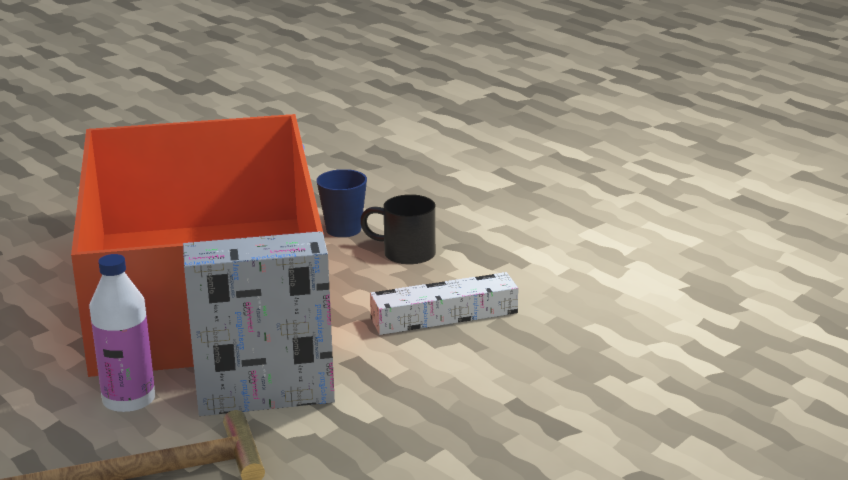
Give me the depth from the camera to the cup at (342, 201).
2.05 m.
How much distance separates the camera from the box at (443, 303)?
1.84 m.
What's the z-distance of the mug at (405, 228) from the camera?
1.98 m.
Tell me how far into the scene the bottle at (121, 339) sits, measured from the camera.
1.63 m.
